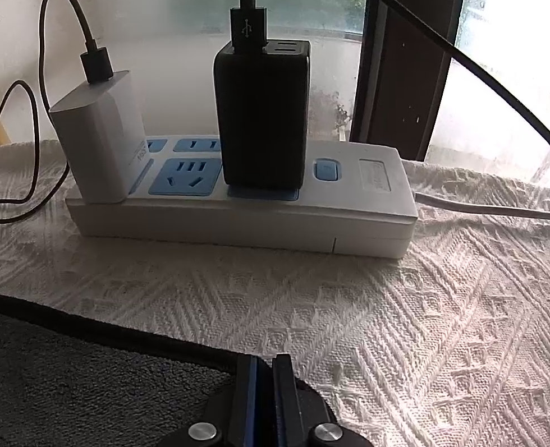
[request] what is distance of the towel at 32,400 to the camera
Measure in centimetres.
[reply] Approx. 10.0 cm
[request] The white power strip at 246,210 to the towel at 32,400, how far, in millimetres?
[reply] Approx. 129 mm
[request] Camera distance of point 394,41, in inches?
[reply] Approx. 9.9 in
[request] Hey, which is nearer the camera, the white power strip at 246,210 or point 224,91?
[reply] Point 224,91
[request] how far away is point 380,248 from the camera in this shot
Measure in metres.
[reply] Approx. 0.164 m
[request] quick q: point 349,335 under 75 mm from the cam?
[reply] No
